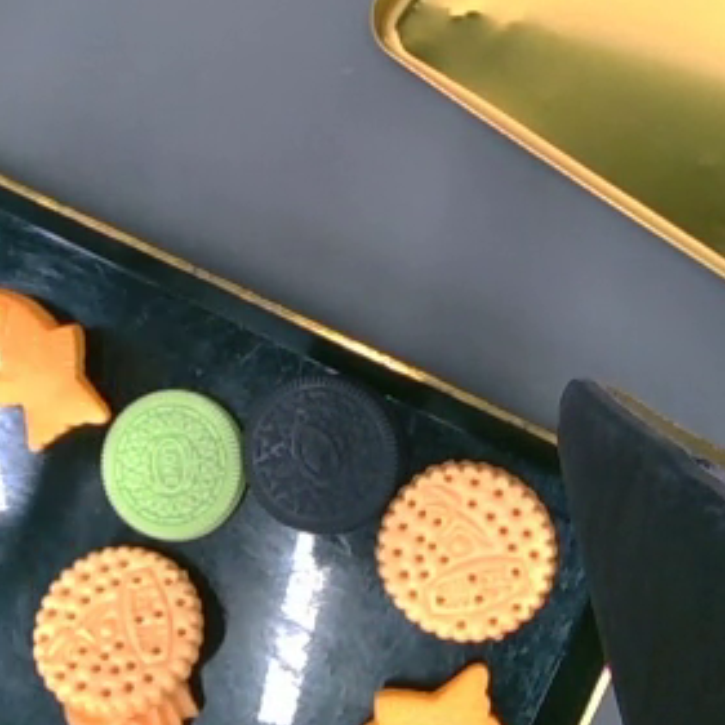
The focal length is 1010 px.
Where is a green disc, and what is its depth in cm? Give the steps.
Pixel: (174, 445)
Edge pixels: (164, 390), (178, 539)
Size in pixels = √((178 − 164)² + (539 − 390)²) = 150 px
Actual size ≈ 4.4 cm
Depth = focal length × actual size / size in pixels = 1010 × 4.4 / 150 = 29.6 cm
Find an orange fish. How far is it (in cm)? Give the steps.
Pixel: (32, 359)
Edge pixels: (4, 290), (58, 436)
Size in pixels = √((58 − 4)² + (436 − 290)²) = 156 px
Actual size ≈ 4.8 cm
Depth = focal length × actual size / size in pixels = 1010 × 4.8 / 156 = 31.1 cm
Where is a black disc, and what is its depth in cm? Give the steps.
Pixel: (323, 457)
Edge pixels: (322, 377), (322, 532)
Size in pixels = 532 − 377 = 155 px
Actual size ≈ 4.3 cm
Depth = focal length × actual size / size in pixels = 1010 × 4.3 / 155 = 28.0 cm
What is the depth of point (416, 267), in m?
0.30
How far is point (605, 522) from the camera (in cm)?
13.0
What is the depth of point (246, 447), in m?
0.29
